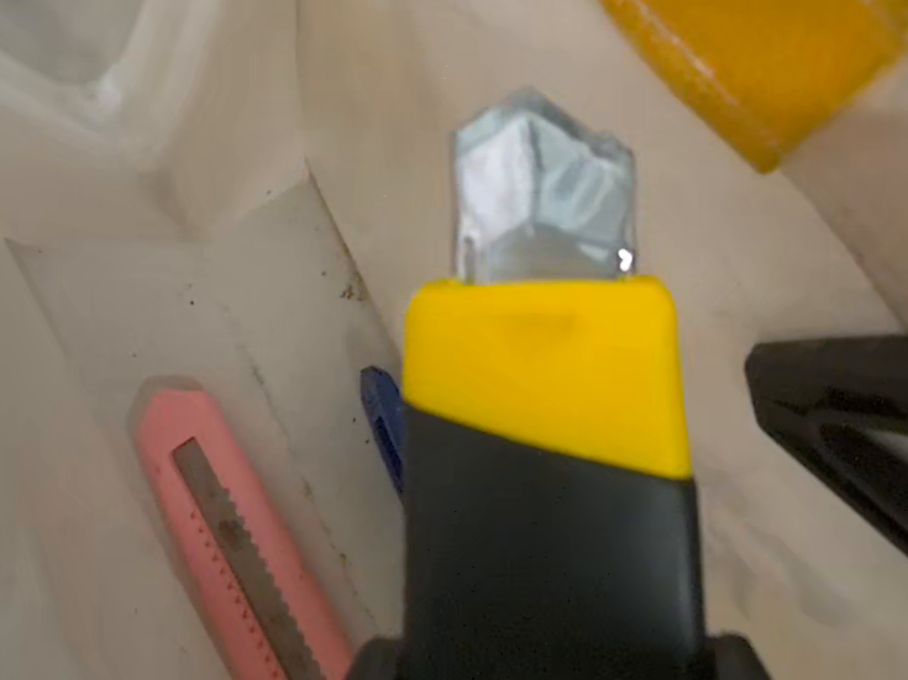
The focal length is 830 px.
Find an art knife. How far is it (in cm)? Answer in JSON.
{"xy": [549, 396], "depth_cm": 8.5}
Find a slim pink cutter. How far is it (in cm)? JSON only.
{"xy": [241, 563], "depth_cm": 24.8}
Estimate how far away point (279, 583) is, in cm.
24.9
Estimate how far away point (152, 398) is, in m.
0.255
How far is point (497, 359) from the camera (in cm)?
8.6
